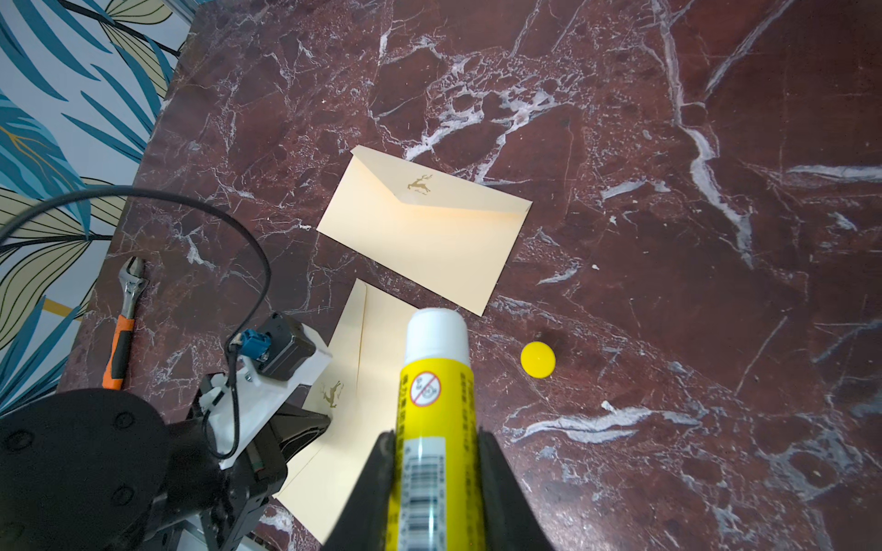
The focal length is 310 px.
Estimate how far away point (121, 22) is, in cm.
55.5
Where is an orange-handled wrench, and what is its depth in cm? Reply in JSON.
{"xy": [133, 283], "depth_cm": 46.1}
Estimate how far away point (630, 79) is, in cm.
28.1
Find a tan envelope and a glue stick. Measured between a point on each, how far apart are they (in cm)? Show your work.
Tan envelope: pixel (433, 224), depth ≈ 31.9 cm
Glue stick: pixel (436, 503), depth ≈ 6.8 cm
Difference across the image ≈ 9.2 cm
Depth difference = 31.9 - 6.8 = 25.1 cm
Total distance = √(difference across the image² + depth difference²) = √(9.2² + 25.1²) = 26.7 cm
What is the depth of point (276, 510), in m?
0.310
